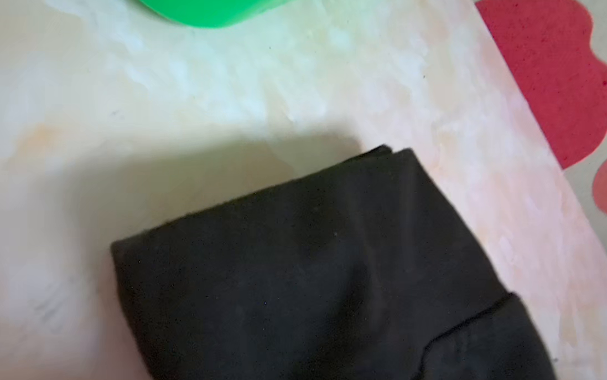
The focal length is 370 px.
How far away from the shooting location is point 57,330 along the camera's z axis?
0.076m

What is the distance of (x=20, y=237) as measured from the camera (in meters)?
0.076

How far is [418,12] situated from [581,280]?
0.233 m

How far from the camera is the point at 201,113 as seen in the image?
125mm

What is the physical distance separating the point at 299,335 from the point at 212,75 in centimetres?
8.9

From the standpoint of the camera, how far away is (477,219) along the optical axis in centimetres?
25.1

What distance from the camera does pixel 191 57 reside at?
12.9cm

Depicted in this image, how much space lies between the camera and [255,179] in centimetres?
13.4

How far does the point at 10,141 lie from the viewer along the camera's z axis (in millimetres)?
80

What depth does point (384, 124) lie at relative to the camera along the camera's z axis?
20.7cm

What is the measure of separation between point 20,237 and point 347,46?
0.568 ft

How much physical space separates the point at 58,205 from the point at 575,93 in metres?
0.472

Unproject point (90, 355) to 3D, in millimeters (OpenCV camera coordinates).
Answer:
(-52, 38, 80)

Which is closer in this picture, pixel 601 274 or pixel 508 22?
pixel 601 274

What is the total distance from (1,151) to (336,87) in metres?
0.143

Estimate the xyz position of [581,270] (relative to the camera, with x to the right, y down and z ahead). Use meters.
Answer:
(0.212, 0.062, 0.351)

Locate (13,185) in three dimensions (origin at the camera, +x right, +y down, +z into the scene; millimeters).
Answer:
(-71, -1, 78)

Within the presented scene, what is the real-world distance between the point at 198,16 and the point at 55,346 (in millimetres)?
101

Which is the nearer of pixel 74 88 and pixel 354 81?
pixel 74 88

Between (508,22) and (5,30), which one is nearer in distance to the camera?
(5,30)

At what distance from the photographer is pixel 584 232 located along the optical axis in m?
0.385

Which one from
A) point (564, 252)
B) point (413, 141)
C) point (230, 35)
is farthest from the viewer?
point (564, 252)

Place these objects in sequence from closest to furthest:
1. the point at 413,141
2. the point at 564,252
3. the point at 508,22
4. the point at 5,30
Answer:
1. the point at 5,30
2. the point at 413,141
3. the point at 564,252
4. the point at 508,22
